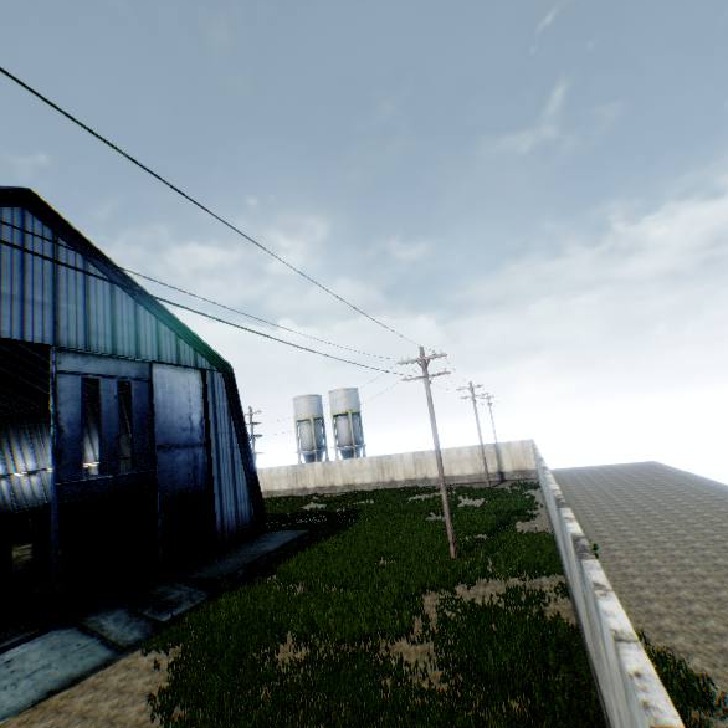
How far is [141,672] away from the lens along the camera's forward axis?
1147 centimetres

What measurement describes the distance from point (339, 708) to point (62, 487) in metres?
13.3

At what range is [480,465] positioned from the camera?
40.0 metres

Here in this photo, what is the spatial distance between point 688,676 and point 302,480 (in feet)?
138

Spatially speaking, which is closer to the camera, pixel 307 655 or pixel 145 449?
pixel 307 655

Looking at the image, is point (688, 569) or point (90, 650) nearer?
point (90, 650)

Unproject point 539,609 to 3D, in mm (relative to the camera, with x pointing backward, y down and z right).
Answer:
(-11857, 7429, 5278)

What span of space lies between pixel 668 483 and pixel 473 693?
27853 mm

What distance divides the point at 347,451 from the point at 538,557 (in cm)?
3757

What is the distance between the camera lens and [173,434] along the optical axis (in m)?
20.7

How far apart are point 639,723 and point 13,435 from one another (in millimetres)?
44878

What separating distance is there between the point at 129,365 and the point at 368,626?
15.6m

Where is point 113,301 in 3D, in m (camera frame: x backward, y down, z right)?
(-19.01, -2.95, -12.08)

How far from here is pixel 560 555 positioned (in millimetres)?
14641

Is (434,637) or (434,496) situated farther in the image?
(434,496)

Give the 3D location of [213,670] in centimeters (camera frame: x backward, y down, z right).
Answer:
(-1062, 846, -416)

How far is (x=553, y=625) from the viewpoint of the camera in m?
10.3

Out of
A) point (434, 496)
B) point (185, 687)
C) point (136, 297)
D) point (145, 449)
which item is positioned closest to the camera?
point (185, 687)

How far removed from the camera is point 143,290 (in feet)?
66.8

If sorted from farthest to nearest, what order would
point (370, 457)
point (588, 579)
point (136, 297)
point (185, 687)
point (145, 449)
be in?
point (370, 457)
point (136, 297)
point (145, 449)
point (185, 687)
point (588, 579)

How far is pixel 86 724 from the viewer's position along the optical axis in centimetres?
935

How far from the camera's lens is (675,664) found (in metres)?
9.16

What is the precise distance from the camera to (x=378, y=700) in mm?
8485
